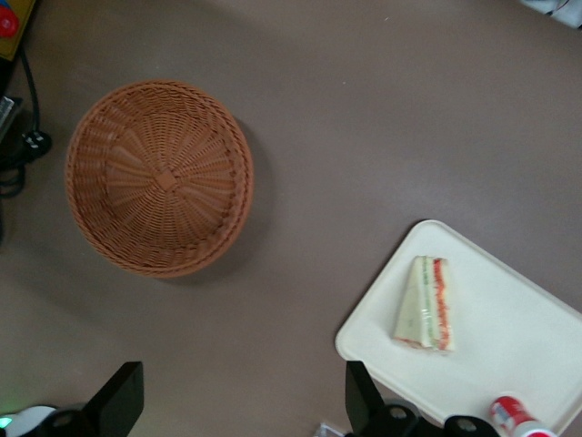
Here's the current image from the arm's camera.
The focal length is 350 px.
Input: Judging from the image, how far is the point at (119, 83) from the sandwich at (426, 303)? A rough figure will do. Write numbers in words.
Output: five hundred ninety millimetres
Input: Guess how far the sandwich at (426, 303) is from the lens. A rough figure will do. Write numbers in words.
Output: five hundred five millimetres
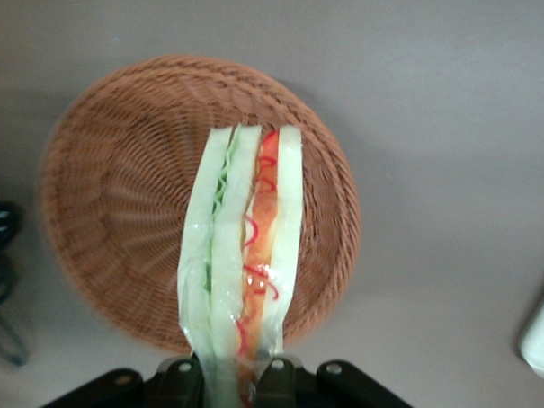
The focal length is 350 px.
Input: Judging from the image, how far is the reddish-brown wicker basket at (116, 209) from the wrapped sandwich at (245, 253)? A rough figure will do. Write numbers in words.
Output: two hundred sixty-nine millimetres
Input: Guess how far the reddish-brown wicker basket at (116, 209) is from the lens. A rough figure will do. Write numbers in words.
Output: three hundred fifty-eight millimetres
